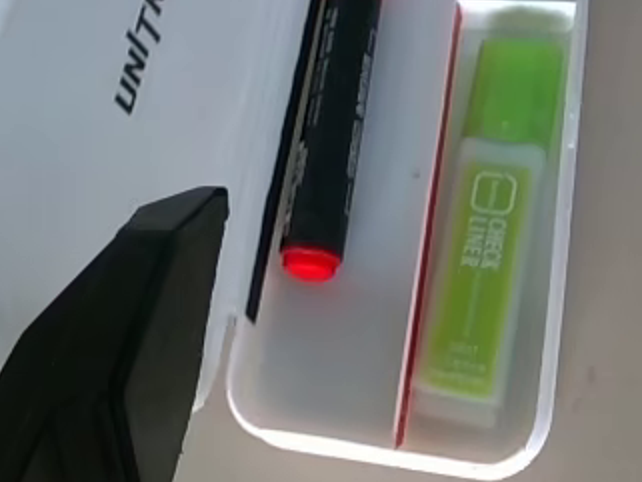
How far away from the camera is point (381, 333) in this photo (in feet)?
0.734

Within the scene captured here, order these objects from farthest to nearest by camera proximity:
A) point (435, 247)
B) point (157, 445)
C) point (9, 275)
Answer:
point (435, 247), point (9, 275), point (157, 445)

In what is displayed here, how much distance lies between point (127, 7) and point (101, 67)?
0.062ft

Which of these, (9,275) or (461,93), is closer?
(9,275)

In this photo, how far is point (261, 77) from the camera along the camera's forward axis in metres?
0.241

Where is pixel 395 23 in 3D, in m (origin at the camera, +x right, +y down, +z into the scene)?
(0.024, -0.071, 0.251)

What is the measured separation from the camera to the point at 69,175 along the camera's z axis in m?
0.190

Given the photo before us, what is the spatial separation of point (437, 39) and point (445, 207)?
60 mm

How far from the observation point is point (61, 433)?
0.081m

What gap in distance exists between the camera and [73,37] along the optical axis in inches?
7.53

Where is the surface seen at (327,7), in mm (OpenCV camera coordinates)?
(2, -74, 248)

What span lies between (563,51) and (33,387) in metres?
0.186

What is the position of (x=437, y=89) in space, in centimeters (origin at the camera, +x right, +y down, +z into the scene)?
(3.6, -4.8, 24.2)

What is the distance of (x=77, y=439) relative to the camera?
0.270ft

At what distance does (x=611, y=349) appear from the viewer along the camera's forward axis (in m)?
0.209

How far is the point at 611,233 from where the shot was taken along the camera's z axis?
218mm

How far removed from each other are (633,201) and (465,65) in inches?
2.56

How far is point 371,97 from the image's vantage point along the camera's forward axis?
0.813 feet

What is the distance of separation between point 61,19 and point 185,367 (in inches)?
4.50

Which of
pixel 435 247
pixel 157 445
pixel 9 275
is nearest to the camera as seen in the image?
pixel 157 445

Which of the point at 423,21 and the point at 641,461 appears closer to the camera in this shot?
the point at 641,461

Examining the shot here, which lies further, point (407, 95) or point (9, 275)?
point (407, 95)

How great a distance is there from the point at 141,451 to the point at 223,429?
0.146 metres
